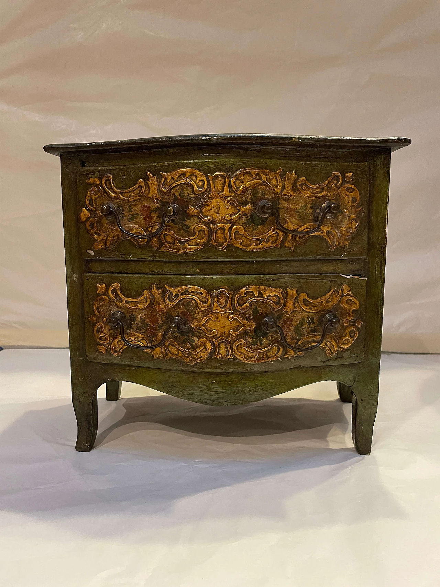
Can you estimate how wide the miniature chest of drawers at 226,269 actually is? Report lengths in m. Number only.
0.303
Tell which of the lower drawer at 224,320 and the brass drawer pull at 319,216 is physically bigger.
lower drawer
